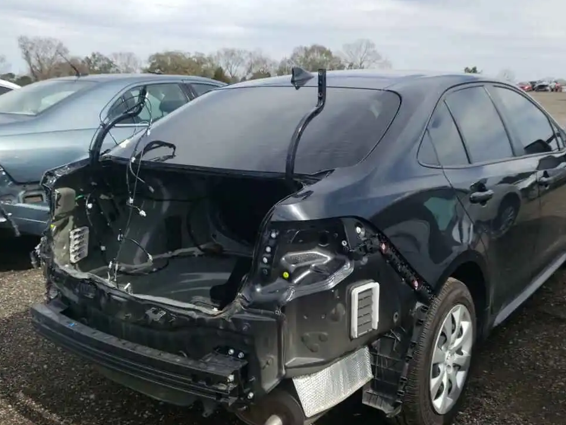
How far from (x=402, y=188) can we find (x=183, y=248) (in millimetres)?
1458

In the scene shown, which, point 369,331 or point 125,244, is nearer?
point 369,331

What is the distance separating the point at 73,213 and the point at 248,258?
0.94 metres

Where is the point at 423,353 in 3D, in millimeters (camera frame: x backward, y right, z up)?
(-2473, 593, -596)

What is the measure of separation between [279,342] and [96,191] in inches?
64.5

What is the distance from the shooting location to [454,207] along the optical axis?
270cm

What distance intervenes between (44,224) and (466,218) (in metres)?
3.55

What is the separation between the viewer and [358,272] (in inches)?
86.4

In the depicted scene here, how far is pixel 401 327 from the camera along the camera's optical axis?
7.93ft

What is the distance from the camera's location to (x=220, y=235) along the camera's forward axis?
11.2 feet

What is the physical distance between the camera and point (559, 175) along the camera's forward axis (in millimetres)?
3970

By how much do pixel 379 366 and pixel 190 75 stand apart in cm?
528

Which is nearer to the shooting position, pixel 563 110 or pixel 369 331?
pixel 369 331

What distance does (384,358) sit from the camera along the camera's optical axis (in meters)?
2.42

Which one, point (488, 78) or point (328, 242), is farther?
point (488, 78)

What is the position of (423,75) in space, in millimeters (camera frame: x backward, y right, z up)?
(-3194, 752, 728)

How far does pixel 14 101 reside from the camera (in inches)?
236

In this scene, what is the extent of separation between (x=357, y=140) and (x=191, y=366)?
1204 millimetres

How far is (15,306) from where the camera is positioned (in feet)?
14.6

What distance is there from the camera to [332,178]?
2366mm

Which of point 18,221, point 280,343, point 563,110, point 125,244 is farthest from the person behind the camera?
point 563,110

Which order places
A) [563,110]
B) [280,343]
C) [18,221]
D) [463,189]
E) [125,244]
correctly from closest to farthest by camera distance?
1. [280,343]
2. [463,189]
3. [125,244]
4. [18,221]
5. [563,110]

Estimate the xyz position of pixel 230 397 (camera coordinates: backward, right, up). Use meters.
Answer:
(-2.10, -0.19, -0.66)
